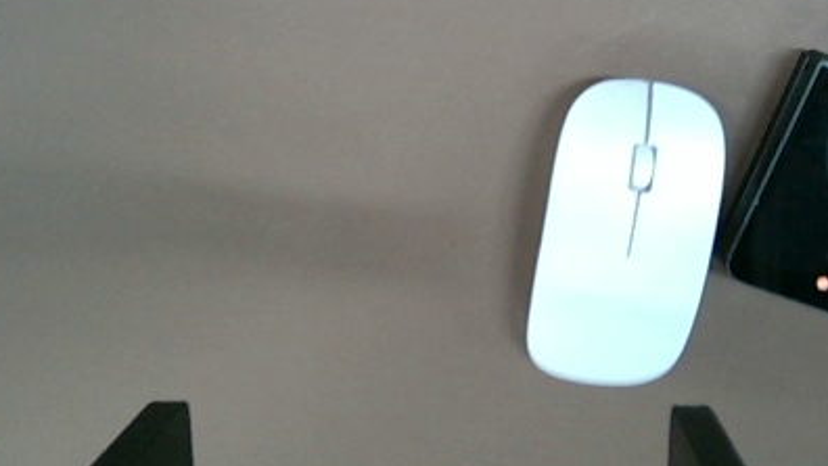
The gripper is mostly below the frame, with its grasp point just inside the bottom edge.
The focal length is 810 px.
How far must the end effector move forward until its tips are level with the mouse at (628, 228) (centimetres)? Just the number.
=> 10.5
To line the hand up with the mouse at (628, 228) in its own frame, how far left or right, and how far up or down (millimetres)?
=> right: 58 / up: 26
